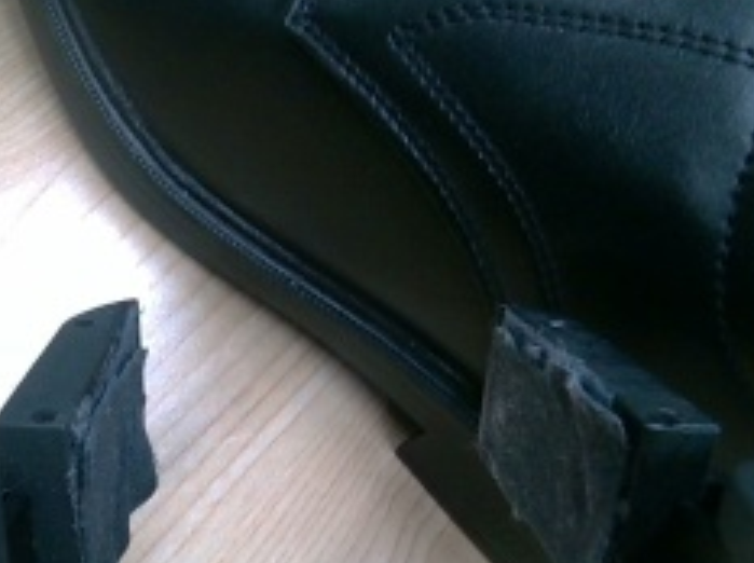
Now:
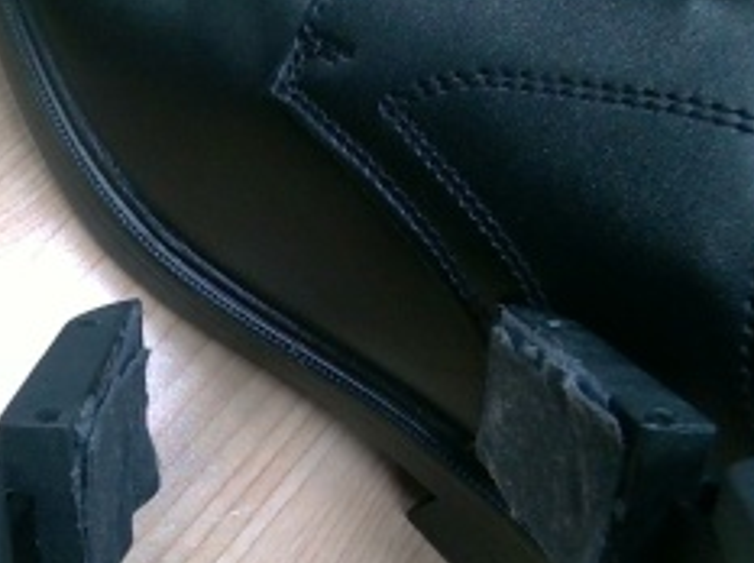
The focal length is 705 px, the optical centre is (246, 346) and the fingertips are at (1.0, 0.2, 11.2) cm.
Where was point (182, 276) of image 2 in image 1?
[189, 210]
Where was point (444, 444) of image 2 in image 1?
[436, 375]
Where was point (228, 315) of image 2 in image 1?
[232, 249]
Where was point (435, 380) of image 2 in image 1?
[430, 310]
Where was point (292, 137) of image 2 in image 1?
[305, 69]
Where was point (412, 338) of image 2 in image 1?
[410, 268]
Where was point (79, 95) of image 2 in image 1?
[94, 30]
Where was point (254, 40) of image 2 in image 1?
out of view
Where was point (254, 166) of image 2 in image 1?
[263, 100]
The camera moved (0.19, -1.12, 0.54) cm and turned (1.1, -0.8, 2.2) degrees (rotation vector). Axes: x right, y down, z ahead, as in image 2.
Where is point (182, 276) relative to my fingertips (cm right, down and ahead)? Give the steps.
In image 1: (189, 210)
Lens distortion: small
With the camera's turn undone = (189, 210) rotated by (-1.1, 0.8, -2.2) degrees = (194, 226)
Disparity in y = 226 - 276 = -50 px
Pixels from centre = 226 - 346 = -120 px
Depth = (focal length · move down - pixels from centre · move ahead) / disparity = (705 · (-1.12) - (-120) · 0.54) / (-50) = (-789.6 - (-64.8)) / (-50) = -724.8 / (-50) = 14.5 cm
Right of the camera = (x - centre x) · depth / focal length = (182 - 246) · 14.5 / 705 = -1.3 cm
Down from the camera = (y - centre y) · depth / focal length = (276 - 346) · 14.5 / 705 = -1.4 cm
Offset = (right, down, depth) - fingertips = (-1.3, -1.4, 14.5) - (1.0, 0.2, 11.2) = (-2.3, -1.6, 3.3) cm
Between the fingers? no
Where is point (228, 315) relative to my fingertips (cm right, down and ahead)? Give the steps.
In image 1: (232, 249)
Lens distortion: small
With the camera's turn undone = (232, 249) rotated by (-1.1, 0.8, -2.2) degrees = (238, 263)
Disparity in y = 263 - 315 = -52 px
Pixels from centre = 263 - 346 = -83 px
Depth = (focal length · move down - pixels from centre · move ahead) / disparity = (705 · (-1.12) - (-83) · 0.54) / (-52) = (-789.6 - (-44.82)) / (-52) = -744.78 / (-52) = 14.3 cm
Right of the camera = (x - centre x) · depth / focal length = (228 - 246) · 14.3 / 705 = -0.4 cm
Down from the camera = (y - centre y) · depth / focal length = (315 - 346) · 14.3 / 705 = -0.6 cm
Offset = (right, down, depth) - fingertips = (-0.4, -0.6, 14.3) - (1.0, 0.2, 11.2) = (-1.4, -0.8, 3.1) cm
Between the fingers? no
